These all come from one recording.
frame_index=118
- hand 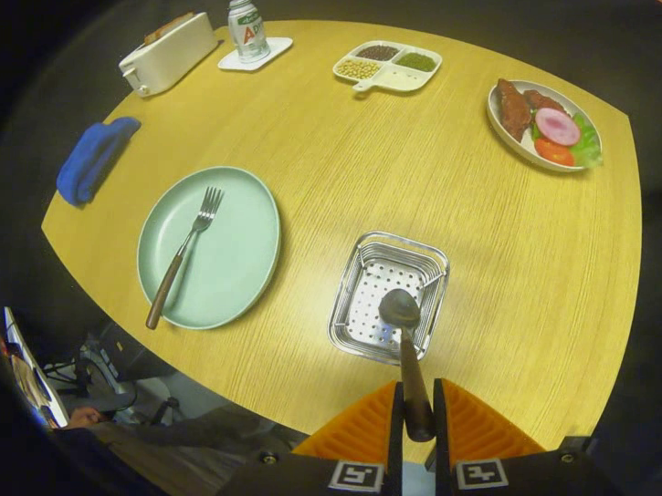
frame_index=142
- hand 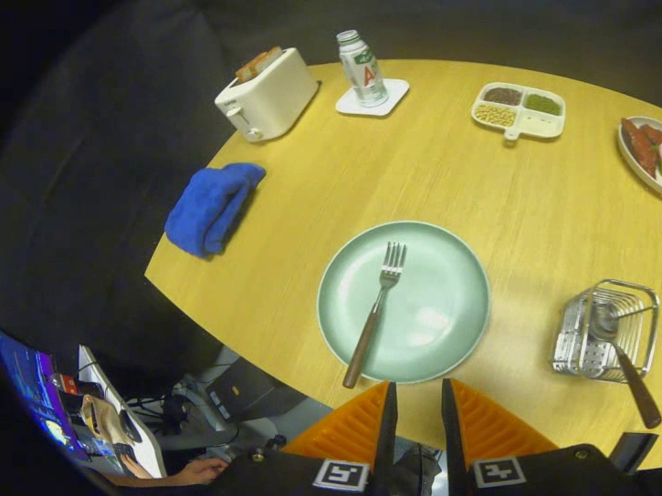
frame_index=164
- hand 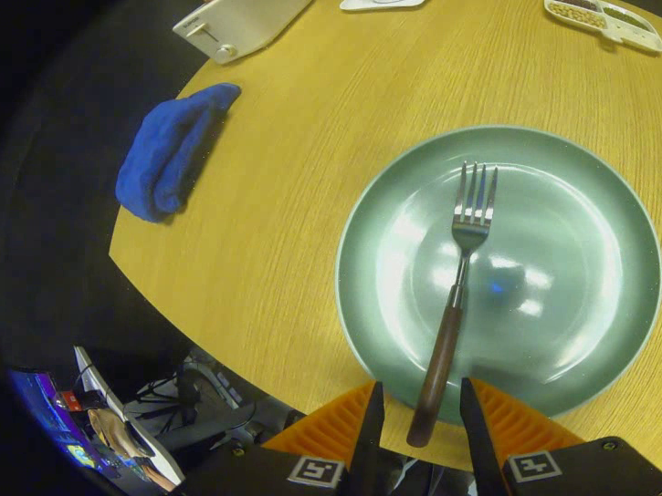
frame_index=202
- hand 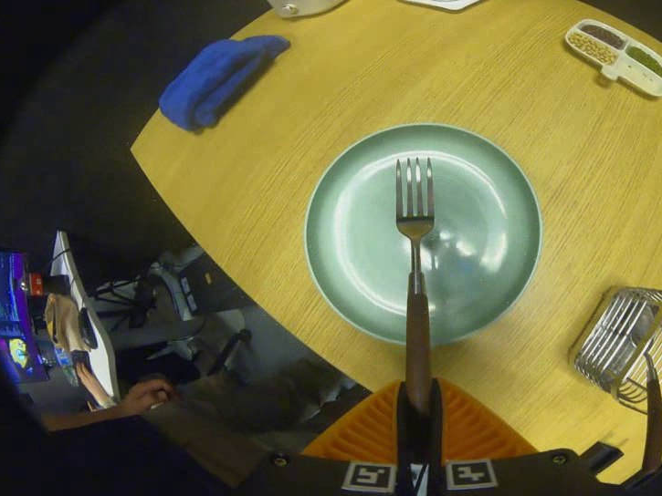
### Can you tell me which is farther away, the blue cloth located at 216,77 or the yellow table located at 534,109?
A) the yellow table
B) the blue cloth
B

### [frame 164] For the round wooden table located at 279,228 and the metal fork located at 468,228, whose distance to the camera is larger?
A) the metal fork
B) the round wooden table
B

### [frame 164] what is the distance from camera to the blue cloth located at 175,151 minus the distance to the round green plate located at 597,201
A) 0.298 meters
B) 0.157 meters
B

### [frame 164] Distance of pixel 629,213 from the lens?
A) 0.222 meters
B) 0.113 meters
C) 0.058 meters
B

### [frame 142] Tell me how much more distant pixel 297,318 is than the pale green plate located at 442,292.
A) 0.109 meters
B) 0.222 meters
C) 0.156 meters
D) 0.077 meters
D

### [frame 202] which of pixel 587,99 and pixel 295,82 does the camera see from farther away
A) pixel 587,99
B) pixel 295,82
B

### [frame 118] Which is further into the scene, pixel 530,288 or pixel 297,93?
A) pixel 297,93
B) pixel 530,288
A

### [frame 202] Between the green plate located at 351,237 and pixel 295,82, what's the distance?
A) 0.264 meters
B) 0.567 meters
A

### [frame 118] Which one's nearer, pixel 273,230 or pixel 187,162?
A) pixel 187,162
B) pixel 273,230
B

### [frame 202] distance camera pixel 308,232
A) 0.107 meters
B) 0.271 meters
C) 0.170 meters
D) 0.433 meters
B

